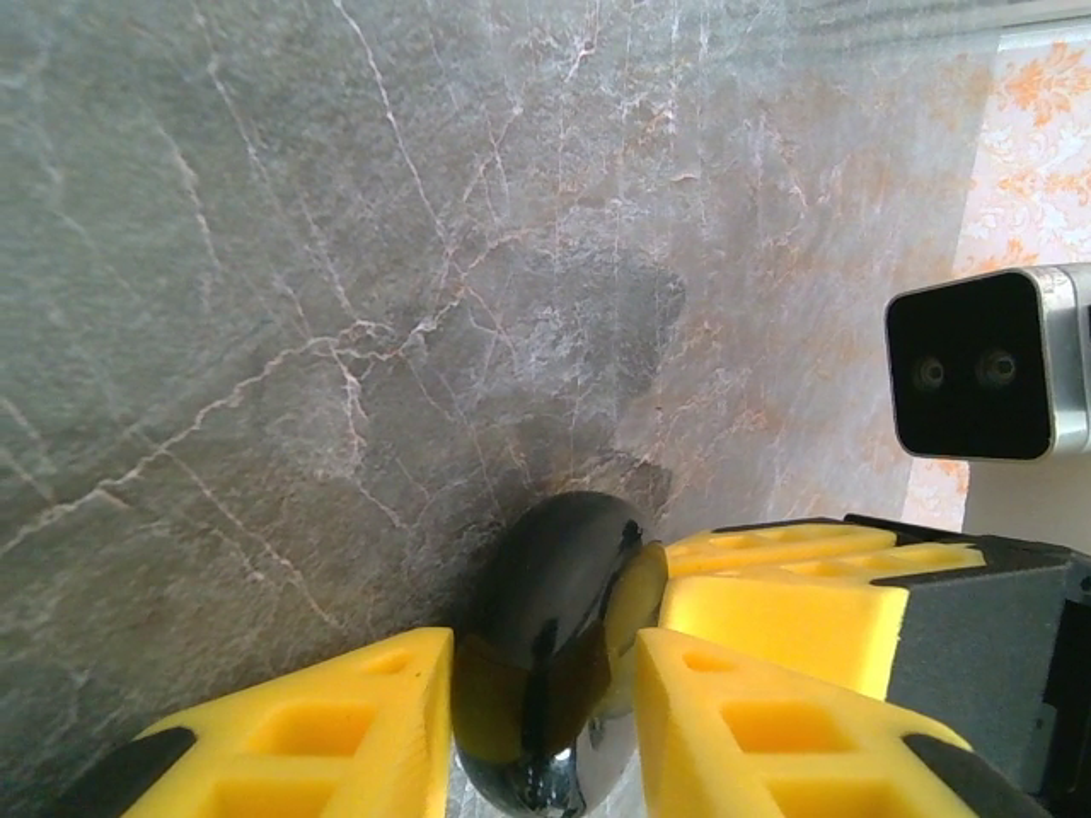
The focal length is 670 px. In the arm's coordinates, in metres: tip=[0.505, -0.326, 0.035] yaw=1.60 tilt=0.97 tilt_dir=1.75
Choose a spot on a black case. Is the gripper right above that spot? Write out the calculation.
Black case: pixel (554, 580)
Going straight down, the gripper lands at: (545, 658)
Error right in the picture ≈ 0.002 m
Error up in the picture ≈ 0.011 m
Picture right, in the arm's axes = (cos(yaw), sin(yaw)) = (cos(1.60), sin(1.60)) = (-0.029, 1.000)
Picture up, in the arm's axes = (-sin(yaw), cos(yaw)) = (-1.000, -0.029)
Move = error right · picture right + error up · picture up = 0.002 · (-0.029, 1.000) + 0.011 · (-1.000, -0.029) = (-0.011, 0.002) m
Goal = tip + move = (0.505, -0.326) + (-0.011, 0.002) = (0.494, -0.324) m
Distance to move = √((-0.011)² + 0.002²) = 0.011 m
Lined up (within 0.02 m)? 0.011 < 0.02, so yes
